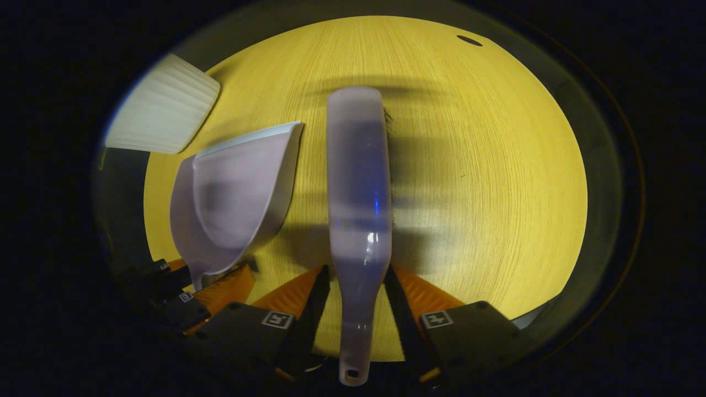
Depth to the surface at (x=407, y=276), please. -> I'd estimate 0.116 m.
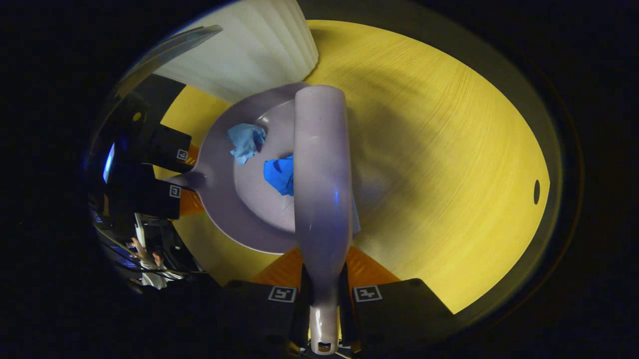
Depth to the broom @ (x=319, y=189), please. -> I'd estimate 0.091 m.
